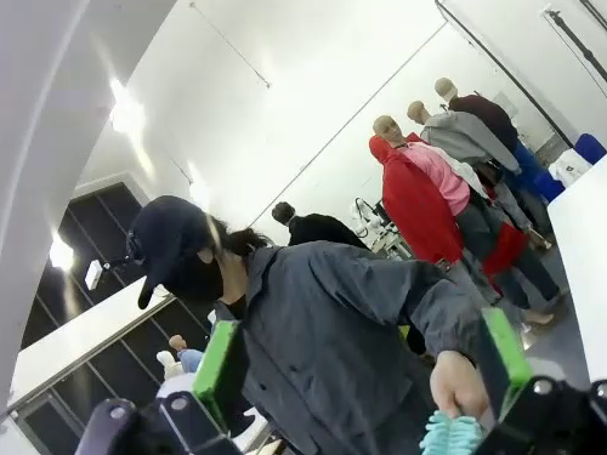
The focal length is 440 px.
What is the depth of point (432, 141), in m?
3.429
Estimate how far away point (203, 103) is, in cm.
581.3
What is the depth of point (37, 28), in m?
1.343
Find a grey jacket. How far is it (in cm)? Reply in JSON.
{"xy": [459, 132], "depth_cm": 337.8}
